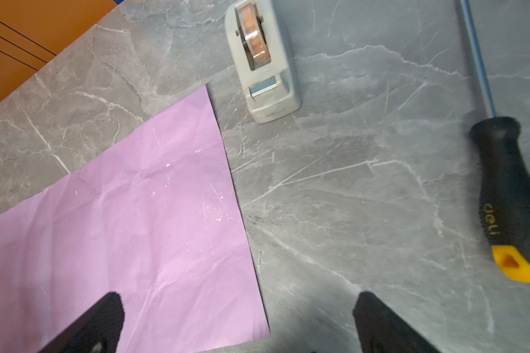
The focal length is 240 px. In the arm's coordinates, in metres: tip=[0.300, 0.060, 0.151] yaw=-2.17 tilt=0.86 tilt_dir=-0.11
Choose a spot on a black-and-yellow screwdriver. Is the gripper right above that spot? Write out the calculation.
Black-and-yellow screwdriver: at (515, 211)
Spot straight below the gripper: (308, 266)
Error right in the picture ≈ 0.130 m
Error up in the picture ≈ 0.037 m
Picture right, in the arm's axes = (cos(yaw), sin(yaw)) = (cos(-2.17), sin(-2.17)) = (-0.564, -0.826)
Picture up, in the arm's axes = (-sin(yaw), cos(yaw)) = (0.826, -0.564)
Move = error right × picture right + error up × picture up = 0.130 × (-0.564, -0.826) + 0.037 × (0.826, -0.564) = (-0.043, -0.128) m
New position = tip + move = (0.300, 0.060) + (-0.043, -0.128) = (0.257, -0.068) m
Distance to move = √((-0.043)² + (-0.128)²) = 0.135 m
Lined up (within 0.02 m)? 0.135 ≥ 0.02, so no
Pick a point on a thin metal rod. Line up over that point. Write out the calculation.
Thin metal rod: at (477, 59)
Spot straight below the gripper: (308, 266)
Error right in the picture ≈ 0.141 m
Error up in the picture ≈ 0.148 m
Picture right, in the arm's axes = (cos(yaw), sin(yaw)) = (cos(-2.17), sin(-2.17)) = (-0.564, -0.826)
Picture up, in the arm's axes = (-sin(yaw), cos(yaw)) = (0.826, -0.564)
Move = error right × picture right + error up × picture up = 0.141 × (-0.564, -0.826) + 0.148 × (0.826, -0.564) = (0.043, -0.200) m
New position = tip + move = (0.300, 0.060) + (0.043, -0.200) = (0.343, -0.140) m
Distance to move = √(0.043² + (-0.200)²) = 0.205 m
Lined up before moving (within 0.02 m)? 0.205 ≥ 0.02, so no
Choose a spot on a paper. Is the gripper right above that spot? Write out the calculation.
Paper: at (134, 228)
Spot straight below the gripper: (308, 266)
Error right in the picture ≈ -0.218 m
Error up in the picture ≈ 0.034 m
Picture right, in the arm's axes = (cos(yaw), sin(yaw)) = (cos(-2.17), sin(-2.17)) = (-0.564, -0.826)
Picture up, in the arm's axes = (-sin(yaw), cos(yaw)) = (0.826, -0.564)
Move = error right × picture right + error up × picture up = -0.218 × (-0.564, -0.826) + 0.034 × (0.826, -0.564) = (0.151, 0.161) m
New position = tip + move = (0.300, 0.060) + (0.151, 0.161) = (0.451, 0.221) m
Distance to move = √(0.151² + 0.161²) = 0.221 m
Lined up (within 0.02 m)? 0.221 ≥ 0.02, so no
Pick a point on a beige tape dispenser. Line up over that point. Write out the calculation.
Beige tape dispenser: at (256, 32)
Spot straight below the gripper: (308, 266)
Error right in the picture ≈ -0.019 m
Error up in the picture ≈ 0.191 m
Picture right, in the arm's axes = (cos(yaw), sin(yaw)) = (cos(-2.17), sin(-2.17)) = (-0.564, -0.826)
Picture up, in the arm's axes = (-sin(yaw), cos(yaw)) = (0.826, -0.564)
Move = error right × picture right + error up × picture up = -0.019 × (-0.564, -0.826) + 0.191 × (0.826, -0.564) = (0.168, -0.092) m
New position = tip + move = (0.300, 0.060) + (0.168, -0.092) = (0.468, -0.032) m
Distance to move = √(0.168² + (-0.092)²) = 0.192 m
Lined up before moving (within 0.02 m)? 0.192 ≥ 0.02, so no
